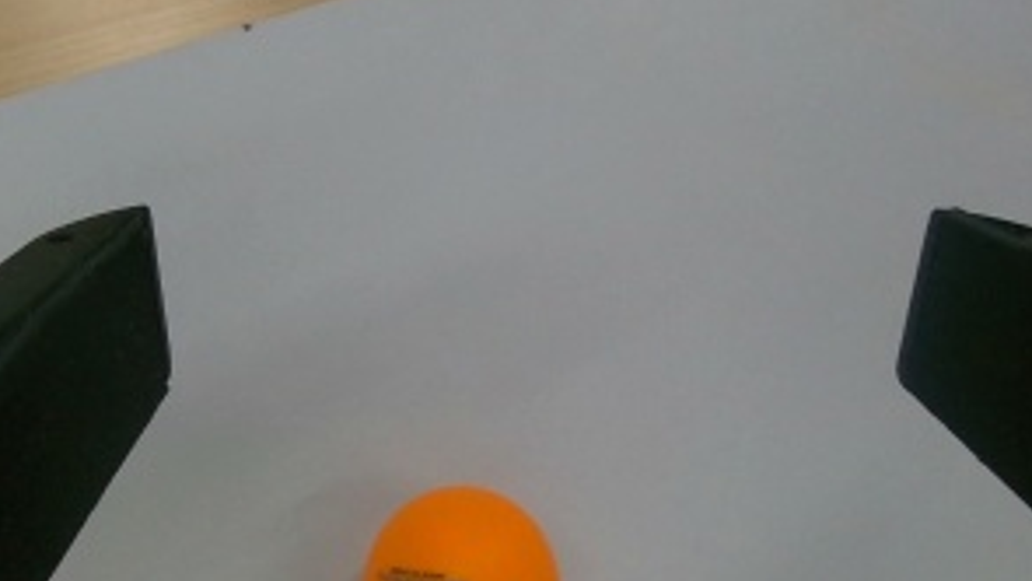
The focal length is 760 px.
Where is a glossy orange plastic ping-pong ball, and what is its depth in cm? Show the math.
Location: (460, 575)
Endpoints: (369, 565), (554, 565)
Span in pixels = 554 − 369 = 185 px
Actual span ≈ 3.6 cm
Distance = focal length × actual span ÷ span in pixels = 760 × 3.6 ÷ 185 = 14.8 cm
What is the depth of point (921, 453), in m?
0.214
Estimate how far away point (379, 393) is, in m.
0.199
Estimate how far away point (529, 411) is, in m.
0.202
